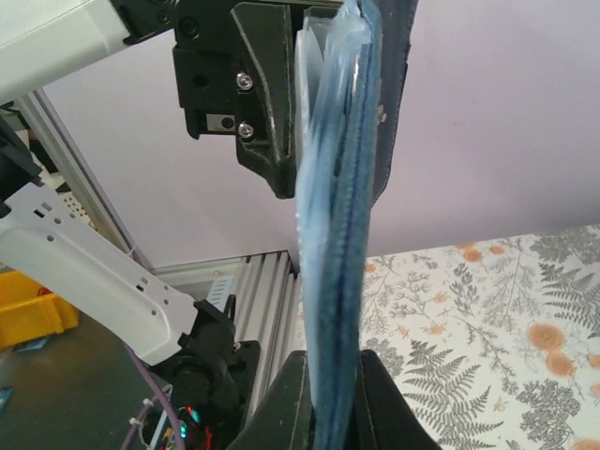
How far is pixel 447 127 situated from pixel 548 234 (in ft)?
0.786

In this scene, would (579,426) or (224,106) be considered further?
(579,426)

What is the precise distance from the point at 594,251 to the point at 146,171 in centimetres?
71.0

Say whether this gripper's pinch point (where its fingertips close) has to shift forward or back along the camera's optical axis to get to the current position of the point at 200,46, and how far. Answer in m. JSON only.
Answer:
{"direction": "forward", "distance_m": 0.072}

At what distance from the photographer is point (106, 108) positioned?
24.84 inches

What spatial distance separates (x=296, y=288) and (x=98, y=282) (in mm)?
352

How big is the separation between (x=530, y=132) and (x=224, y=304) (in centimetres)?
54.7

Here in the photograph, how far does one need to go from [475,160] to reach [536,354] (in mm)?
297

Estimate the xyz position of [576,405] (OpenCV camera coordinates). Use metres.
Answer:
(0.290, 0.189, 0.396)

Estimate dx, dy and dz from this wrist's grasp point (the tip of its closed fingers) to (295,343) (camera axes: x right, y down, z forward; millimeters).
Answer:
(-14, 135, 481)

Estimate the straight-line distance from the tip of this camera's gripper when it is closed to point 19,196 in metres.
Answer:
0.343

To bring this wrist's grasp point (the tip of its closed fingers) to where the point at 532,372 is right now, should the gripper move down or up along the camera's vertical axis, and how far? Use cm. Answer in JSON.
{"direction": "down", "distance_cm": 13.5}

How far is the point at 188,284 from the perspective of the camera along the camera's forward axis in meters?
0.748

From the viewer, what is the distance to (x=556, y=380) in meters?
0.423

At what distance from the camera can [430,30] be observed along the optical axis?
513mm

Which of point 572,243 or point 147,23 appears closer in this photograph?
point 147,23

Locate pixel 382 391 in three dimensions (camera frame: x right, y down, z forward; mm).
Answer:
(14, 29, 69)

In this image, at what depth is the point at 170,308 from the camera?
1.327ft

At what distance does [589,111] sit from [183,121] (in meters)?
0.600

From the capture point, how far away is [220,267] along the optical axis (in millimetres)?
761

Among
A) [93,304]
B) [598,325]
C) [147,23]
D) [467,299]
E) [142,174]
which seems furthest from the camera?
[142,174]

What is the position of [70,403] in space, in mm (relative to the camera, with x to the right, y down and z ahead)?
(-321, 251, 584)

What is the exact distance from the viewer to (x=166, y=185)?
69.9 centimetres

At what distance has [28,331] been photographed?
0.693 metres

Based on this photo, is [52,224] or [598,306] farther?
[598,306]

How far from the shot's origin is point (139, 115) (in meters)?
0.633

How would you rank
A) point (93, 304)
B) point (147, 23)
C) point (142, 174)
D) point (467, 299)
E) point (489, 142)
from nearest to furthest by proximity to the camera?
point (147, 23) → point (93, 304) → point (467, 299) → point (489, 142) → point (142, 174)
